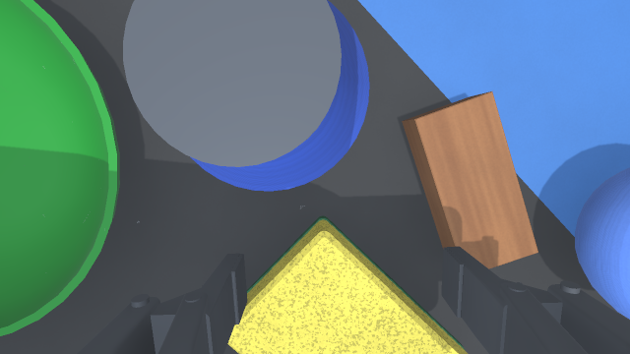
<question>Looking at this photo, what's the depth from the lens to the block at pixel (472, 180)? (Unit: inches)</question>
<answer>About 5.1 inches</answer>
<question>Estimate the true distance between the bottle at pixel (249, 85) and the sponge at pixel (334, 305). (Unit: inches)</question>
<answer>About 4.1 inches</answer>
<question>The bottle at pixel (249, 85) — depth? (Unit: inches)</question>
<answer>About 1.8 inches</answer>
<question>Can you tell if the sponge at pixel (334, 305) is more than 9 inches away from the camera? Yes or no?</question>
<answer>No</answer>
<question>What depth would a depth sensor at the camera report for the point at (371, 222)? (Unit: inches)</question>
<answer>About 6.0 inches</answer>
